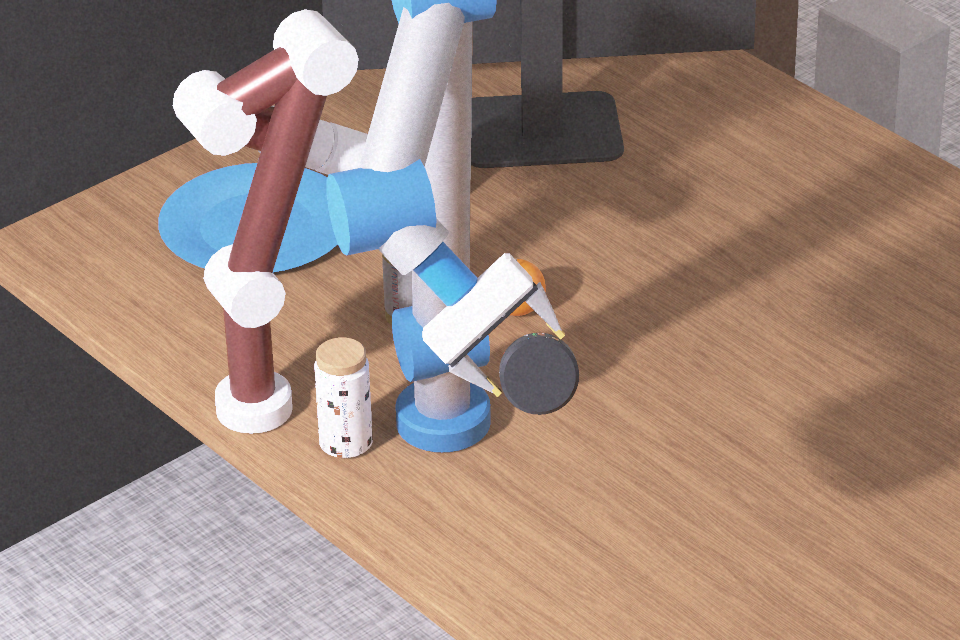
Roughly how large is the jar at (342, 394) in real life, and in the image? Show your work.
Actual size: about 14.9 cm
Opposite edges: (339, 338), (347, 457)
Apparent size = sqrt((347 - 339)^2 + (457 - 338)^2) = 119 px
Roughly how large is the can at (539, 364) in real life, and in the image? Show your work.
Actual size: about 8.8 cm
Opposite edges: (539, 333), (539, 414)
Apparent size = 414 - 333 = 81 px
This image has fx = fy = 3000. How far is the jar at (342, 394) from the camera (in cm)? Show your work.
Depth = focal length * actual size / apparent size = 3000 * 14.9 / 119 = 375.6 cm
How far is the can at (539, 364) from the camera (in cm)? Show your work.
Depth = focal length * actual size / apparent size = 3000 * 8.8 / 81 = 325.9 cm
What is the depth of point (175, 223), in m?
4.013
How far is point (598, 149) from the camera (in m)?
4.141
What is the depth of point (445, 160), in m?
3.374
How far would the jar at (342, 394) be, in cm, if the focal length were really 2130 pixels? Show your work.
Depth = focal length * actual size / apparent size = 2130 * 14.9 / 119 = 266.7 cm
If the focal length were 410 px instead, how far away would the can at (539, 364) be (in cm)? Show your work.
Depth = focal length * actual size / apparent size = 410 * 8.8 / 81 = 44.5 cm
